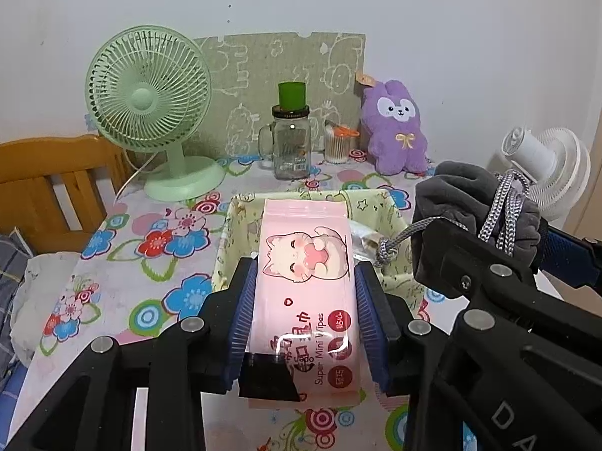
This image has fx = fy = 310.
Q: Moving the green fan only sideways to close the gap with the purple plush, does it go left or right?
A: right
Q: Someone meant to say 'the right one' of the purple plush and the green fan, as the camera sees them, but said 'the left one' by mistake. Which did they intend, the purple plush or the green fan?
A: the purple plush
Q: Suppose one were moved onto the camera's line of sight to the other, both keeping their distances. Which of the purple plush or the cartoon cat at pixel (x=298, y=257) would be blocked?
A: the purple plush
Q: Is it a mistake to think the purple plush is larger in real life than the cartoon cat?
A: no
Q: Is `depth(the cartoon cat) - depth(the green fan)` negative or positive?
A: negative
